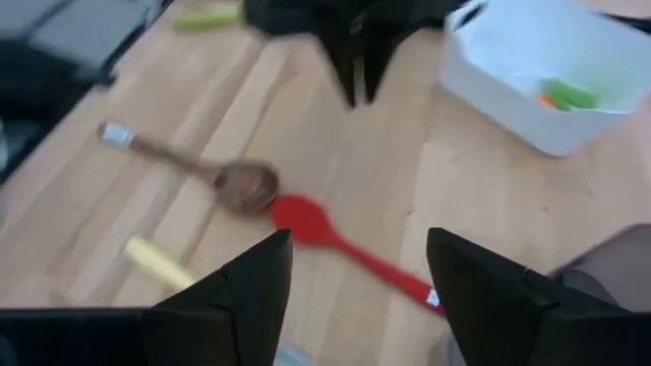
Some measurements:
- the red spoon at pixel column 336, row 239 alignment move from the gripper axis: 0.1in to the left, then 3.9in down
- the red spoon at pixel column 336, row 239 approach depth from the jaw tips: 6.7in
